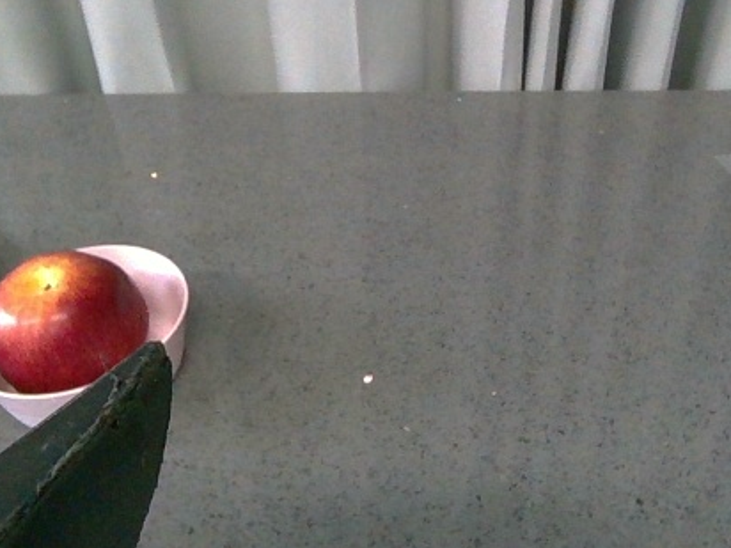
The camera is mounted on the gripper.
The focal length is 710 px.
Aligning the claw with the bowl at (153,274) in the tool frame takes 6 inches left and 7 inches down.
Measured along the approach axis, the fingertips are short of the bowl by 11 inches.
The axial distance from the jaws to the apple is 8 inches.
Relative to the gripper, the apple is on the left.
